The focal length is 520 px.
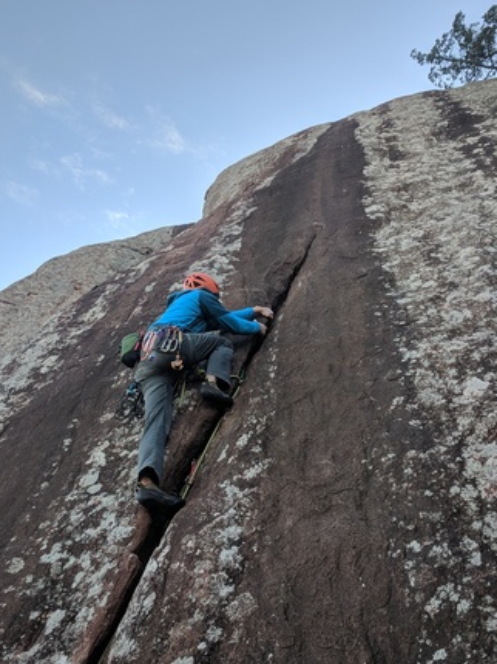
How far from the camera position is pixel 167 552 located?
452cm

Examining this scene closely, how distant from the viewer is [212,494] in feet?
16.0

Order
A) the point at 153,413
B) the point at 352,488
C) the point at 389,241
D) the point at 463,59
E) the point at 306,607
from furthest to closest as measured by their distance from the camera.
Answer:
the point at 463,59, the point at 389,241, the point at 153,413, the point at 352,488, the point at 306,607

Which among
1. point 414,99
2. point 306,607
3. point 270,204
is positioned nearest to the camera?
point 306,607

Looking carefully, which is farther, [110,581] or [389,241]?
[389,241]

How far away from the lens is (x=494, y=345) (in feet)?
16.4

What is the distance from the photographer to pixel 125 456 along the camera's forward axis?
5.89 m

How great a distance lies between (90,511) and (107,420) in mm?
1416

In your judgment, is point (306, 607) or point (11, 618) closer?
point (306, 607)

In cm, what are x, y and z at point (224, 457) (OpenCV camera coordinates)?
(-24, 127, 528)

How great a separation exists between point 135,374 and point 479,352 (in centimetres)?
402

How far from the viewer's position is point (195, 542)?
4.45 meters

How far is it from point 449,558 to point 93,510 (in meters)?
3.47

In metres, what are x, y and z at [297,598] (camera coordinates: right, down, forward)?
(0.36, 1.95, 3.78)

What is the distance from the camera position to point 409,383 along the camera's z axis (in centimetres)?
506

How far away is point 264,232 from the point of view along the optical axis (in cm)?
927

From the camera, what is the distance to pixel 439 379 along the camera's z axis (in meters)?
4.96

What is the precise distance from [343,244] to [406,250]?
3.41 ft

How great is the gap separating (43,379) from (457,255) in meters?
6.23

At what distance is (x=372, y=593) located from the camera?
3594 mm

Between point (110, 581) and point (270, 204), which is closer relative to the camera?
point (110, 581)

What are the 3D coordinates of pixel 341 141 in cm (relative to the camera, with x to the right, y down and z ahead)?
(200, -406, 1121)

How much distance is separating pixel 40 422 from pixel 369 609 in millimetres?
5160
